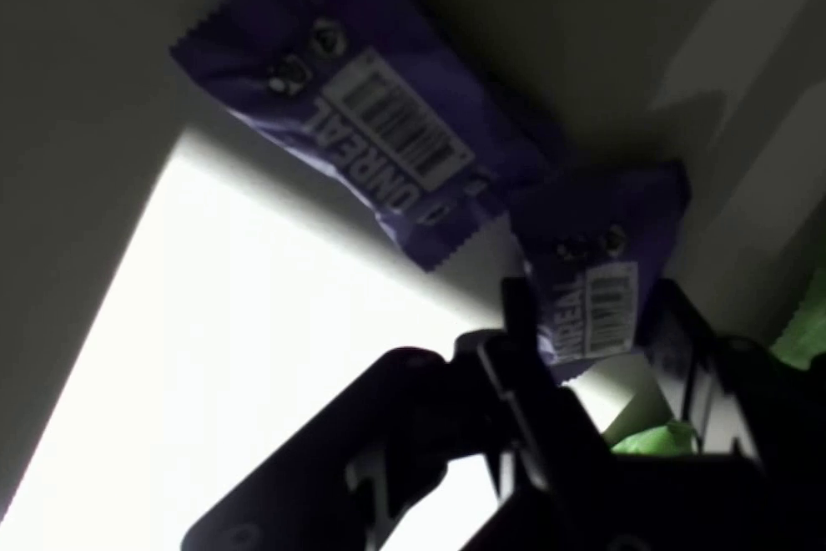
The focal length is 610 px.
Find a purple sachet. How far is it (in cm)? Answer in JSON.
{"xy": [320, 57], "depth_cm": 11.4}
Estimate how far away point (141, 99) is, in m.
0.125
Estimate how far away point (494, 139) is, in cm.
13.1
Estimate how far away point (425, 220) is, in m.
0.142
